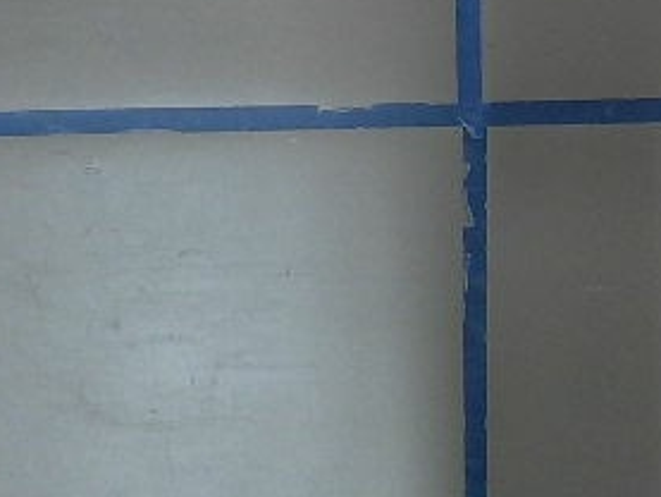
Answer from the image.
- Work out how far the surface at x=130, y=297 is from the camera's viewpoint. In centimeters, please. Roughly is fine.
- 47 cm
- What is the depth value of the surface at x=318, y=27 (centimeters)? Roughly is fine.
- 45 cm
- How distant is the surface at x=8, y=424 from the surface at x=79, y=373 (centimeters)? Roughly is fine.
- 4 cm
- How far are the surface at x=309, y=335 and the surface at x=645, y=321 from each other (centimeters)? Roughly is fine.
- 14 cm
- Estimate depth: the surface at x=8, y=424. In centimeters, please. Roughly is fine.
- 48 cm
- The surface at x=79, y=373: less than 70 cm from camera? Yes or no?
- yes
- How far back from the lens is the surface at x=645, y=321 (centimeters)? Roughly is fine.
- 46 cm
